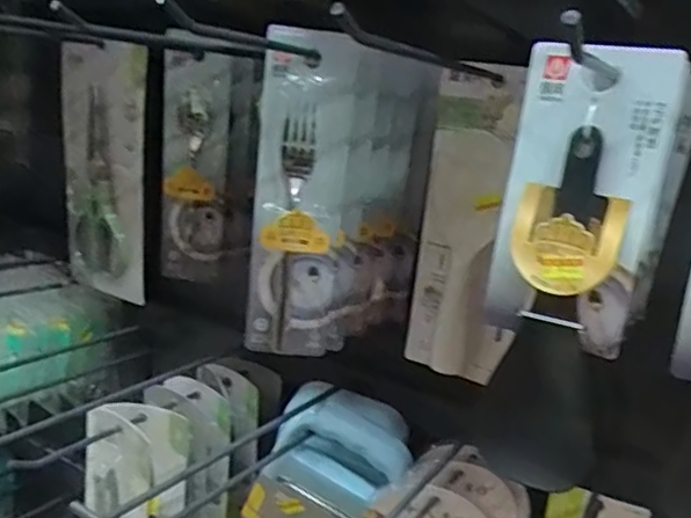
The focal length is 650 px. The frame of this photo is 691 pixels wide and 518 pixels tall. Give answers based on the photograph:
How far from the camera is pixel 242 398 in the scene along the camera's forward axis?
693 millimetres

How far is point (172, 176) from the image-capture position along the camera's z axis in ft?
2.081

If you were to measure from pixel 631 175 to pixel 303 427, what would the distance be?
382mm

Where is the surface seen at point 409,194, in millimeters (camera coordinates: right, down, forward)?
(58, -59, 589)

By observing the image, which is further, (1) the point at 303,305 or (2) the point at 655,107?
(1) the point at 303,305

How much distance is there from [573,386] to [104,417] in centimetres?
42.9

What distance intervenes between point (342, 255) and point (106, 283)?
1.026ft

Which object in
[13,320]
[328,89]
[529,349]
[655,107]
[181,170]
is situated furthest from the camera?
[13,320]

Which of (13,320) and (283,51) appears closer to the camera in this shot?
(283,51)

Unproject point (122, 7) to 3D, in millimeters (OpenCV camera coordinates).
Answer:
(-191, -215, 558)

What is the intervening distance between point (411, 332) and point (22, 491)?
70.1 cm

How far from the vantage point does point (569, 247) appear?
0.344 m

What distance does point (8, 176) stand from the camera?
2.442 feet

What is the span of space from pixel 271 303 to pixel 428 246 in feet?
0.478

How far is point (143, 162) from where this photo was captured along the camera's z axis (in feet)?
2.170

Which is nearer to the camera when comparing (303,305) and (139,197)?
(303,305)

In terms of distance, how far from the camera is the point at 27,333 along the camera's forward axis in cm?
73.2

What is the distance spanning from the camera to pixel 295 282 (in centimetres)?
50.7

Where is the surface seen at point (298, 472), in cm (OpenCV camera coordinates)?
(-4.5, 20.4, 62.3)

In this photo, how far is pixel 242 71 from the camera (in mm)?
634

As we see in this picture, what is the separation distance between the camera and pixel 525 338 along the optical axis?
0.368 metres

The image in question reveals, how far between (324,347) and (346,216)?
0.356 ft

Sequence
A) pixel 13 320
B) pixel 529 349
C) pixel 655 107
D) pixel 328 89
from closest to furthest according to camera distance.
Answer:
pixel 655 107
pixel 529 349
pixel 328 89
pixel 13 320
